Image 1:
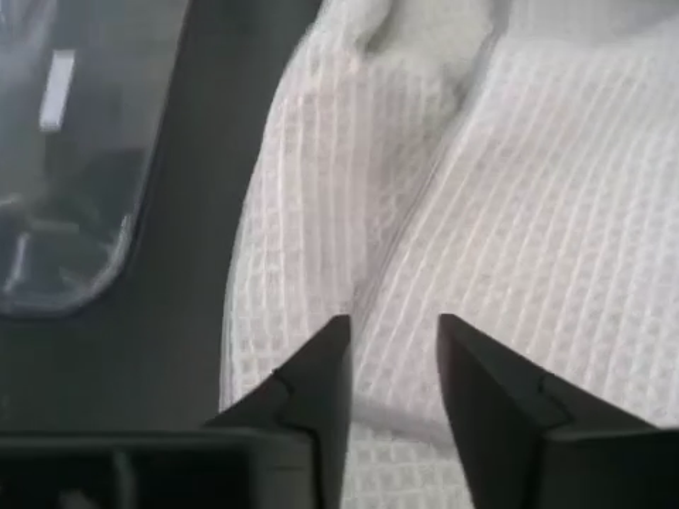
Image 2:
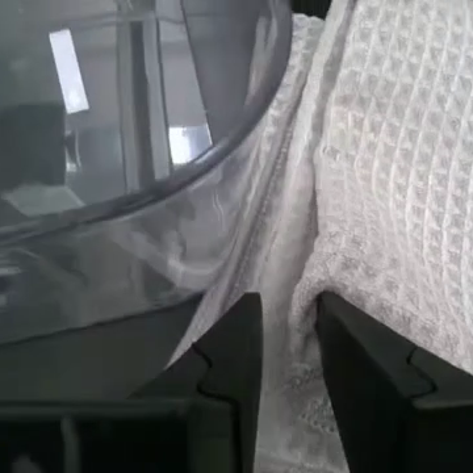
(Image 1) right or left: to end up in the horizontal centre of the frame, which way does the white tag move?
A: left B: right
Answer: B
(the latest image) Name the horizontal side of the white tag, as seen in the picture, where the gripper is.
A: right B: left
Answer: A
